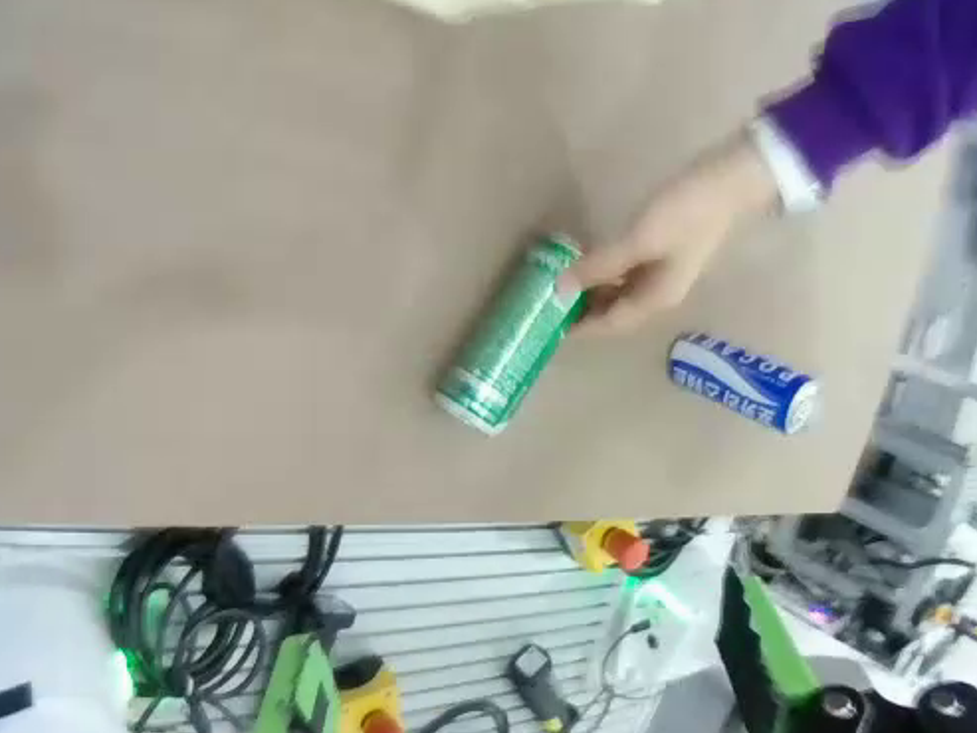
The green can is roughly 0.050 m across.
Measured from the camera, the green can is 0.458 m away.
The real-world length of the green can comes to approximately 0.140 m.
